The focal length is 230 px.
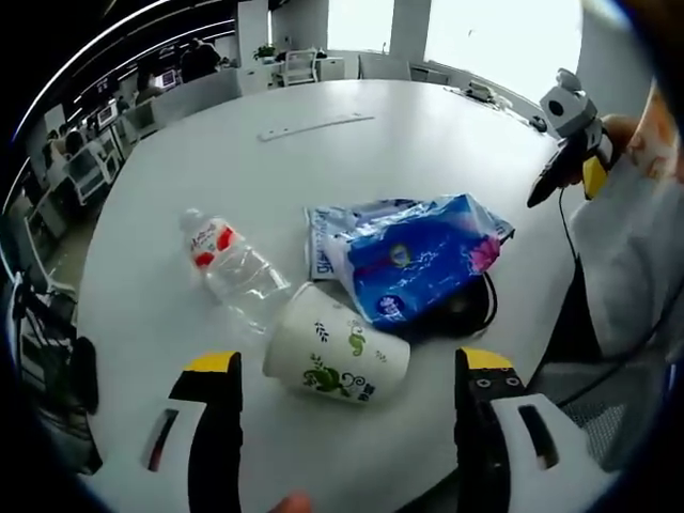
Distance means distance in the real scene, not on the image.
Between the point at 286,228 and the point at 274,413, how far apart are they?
194mm

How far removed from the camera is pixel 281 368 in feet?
0.388

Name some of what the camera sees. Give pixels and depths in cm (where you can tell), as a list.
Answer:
- thin white strip (315, 126): 45.0 cm
- clear water bottle (233, 269)
- white paper cup (333, 359): 12.0 cm

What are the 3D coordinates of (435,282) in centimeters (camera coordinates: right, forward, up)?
(6.4, 15.8, -2.1)

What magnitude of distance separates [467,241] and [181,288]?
0.288 meters

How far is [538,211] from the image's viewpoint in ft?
1.054

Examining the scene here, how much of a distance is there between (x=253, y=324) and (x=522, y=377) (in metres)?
0.269

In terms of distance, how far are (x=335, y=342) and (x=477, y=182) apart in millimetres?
376

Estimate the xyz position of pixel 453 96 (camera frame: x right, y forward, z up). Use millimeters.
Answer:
(579, 921, 865)

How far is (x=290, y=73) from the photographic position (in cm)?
230.9

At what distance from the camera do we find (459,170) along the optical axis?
366 millimetres

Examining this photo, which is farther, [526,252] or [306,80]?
[306,80]

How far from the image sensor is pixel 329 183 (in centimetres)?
31.1

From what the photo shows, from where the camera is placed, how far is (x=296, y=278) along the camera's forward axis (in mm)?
215

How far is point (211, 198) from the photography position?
0.289 metres

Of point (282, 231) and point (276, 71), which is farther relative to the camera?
point (276, 71)

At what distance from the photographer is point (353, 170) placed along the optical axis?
33.5 cm

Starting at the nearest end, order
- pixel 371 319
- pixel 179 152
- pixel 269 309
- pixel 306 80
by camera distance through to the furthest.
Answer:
pixel 371 319 → pixel 269 309 → pixel 179 152 → pixel 306 80
